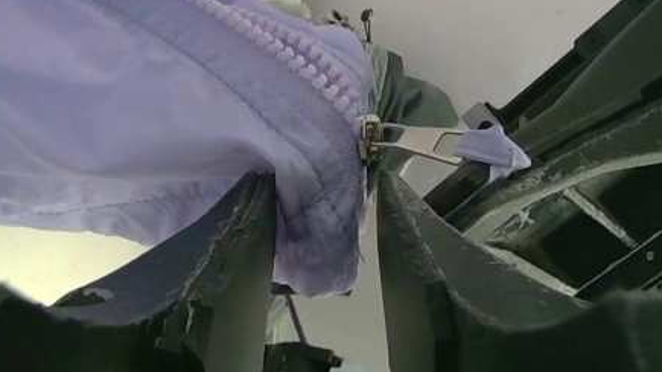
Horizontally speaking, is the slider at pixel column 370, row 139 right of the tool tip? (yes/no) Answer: yes
